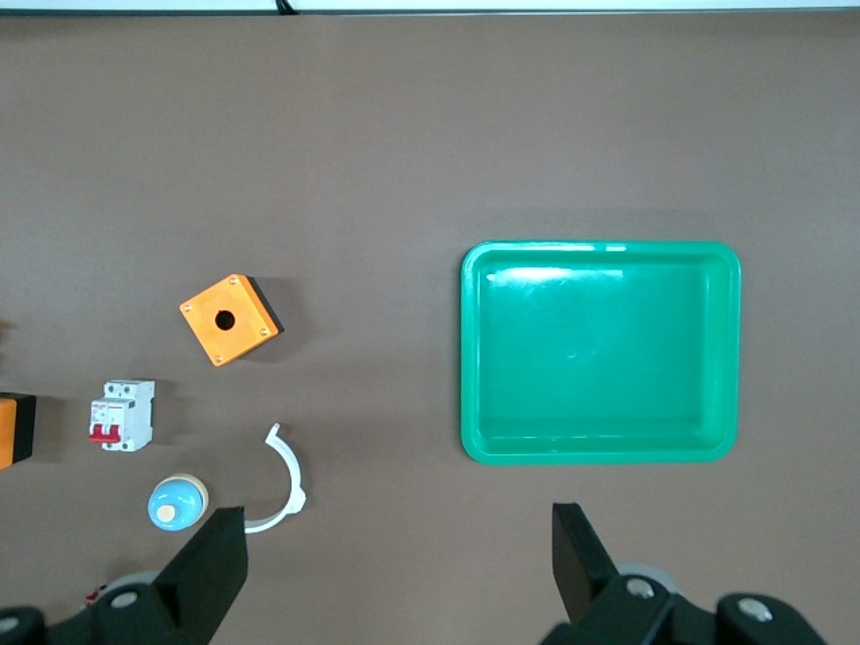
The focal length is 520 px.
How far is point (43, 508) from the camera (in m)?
0.63
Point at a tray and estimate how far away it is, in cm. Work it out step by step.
Pixel: (601, 346)
Opposite edges: (461, 352), (738, 352)
Size in the image = 738 - 461 = 277 px
Physical size ~ 32.9 cm
Depth = focal length * physical size / size in the image = 520 * 32.9 / 277 = 61.8 cm
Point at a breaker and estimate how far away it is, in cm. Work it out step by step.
Pixel: (121, 415)
Opposite edges: (121, 380), (121, 450)
Size in the image = 450 - 380 = 70 px
Physical size ~ 7.7 cm
Depth = focal length * physical size / size in the image = 520 * 7.7 / 70 = 57.2 cm
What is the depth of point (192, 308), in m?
0.56
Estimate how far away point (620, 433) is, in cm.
64.0
